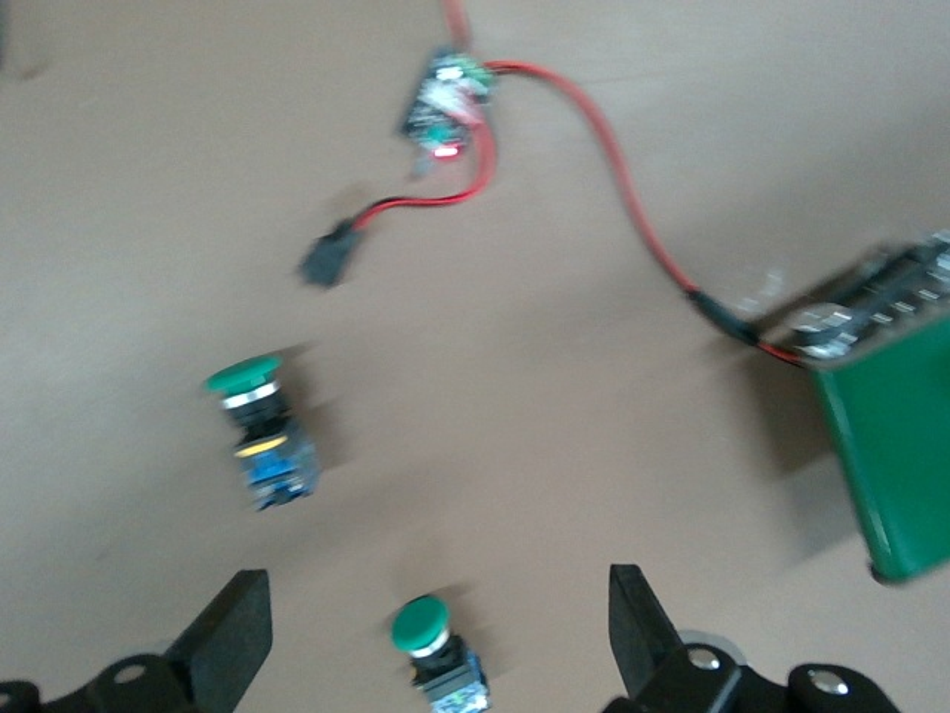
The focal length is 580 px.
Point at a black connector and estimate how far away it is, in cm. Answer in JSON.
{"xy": [321, 268], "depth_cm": 31.1}
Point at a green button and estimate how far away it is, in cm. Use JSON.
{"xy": [420, 623], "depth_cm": 35.6}
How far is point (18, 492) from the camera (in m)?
0.324
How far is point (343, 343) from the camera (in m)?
0.334
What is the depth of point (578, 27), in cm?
31.4
